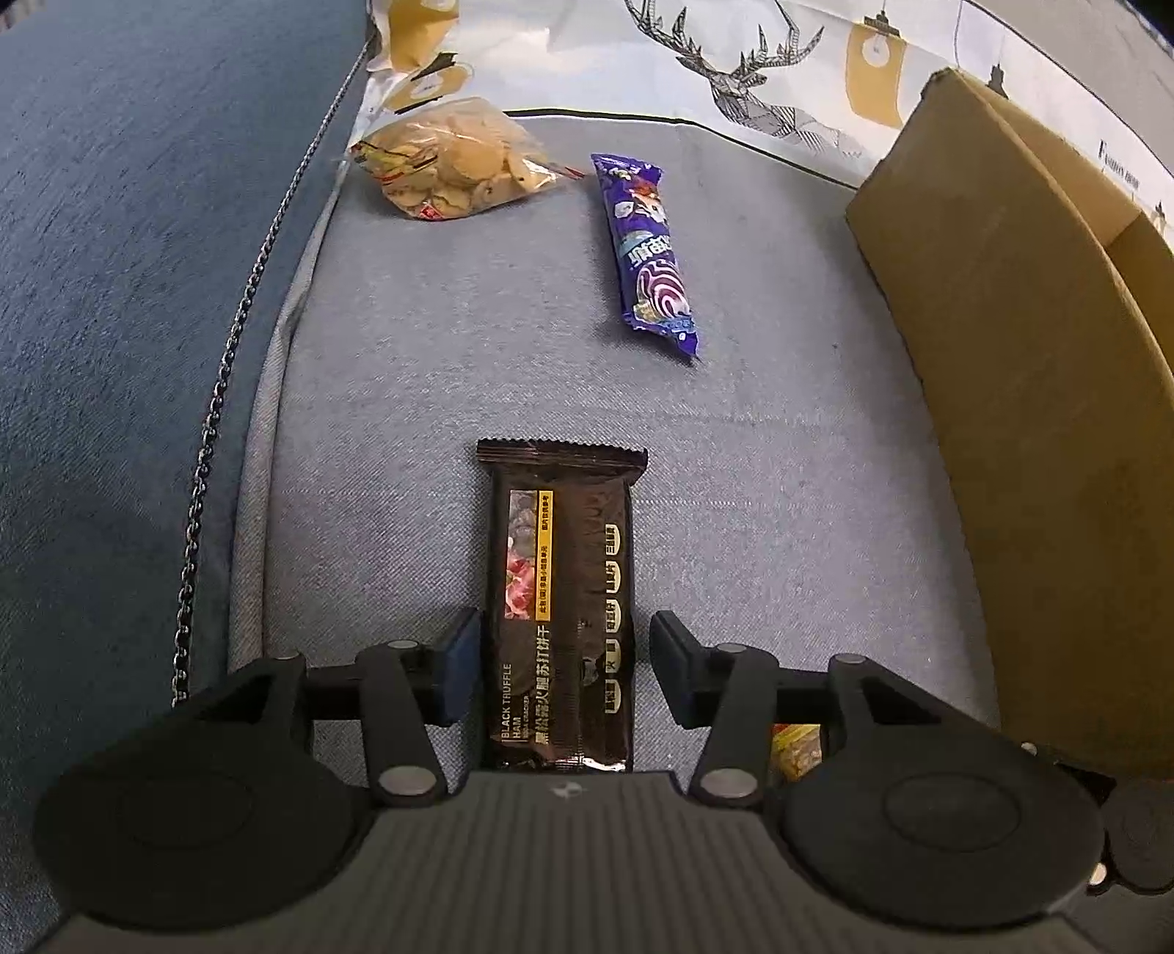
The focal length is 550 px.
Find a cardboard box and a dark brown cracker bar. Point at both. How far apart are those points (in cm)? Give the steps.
Cardboard box: pixel (1028, 412), depth ≈ 17.0 cm
Dark brown cracker bar: pixel (563, 602), depth ≈ 16.4 cm
Difference across the image ≈ 20.9 cm
Depth difference = 17.0 - 16.4 = 0.6 cm
Straight-line distance = √(difference across the image² + depth difference²) = √(20.9² + 0.6²) = 20.9 cm
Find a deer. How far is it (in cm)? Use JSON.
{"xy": [734, 74], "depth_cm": 34.6}
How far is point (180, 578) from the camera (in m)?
0.124
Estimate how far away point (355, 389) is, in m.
0.201
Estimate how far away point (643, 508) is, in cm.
19.4
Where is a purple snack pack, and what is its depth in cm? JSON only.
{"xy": [650, 254], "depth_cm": 21.4}
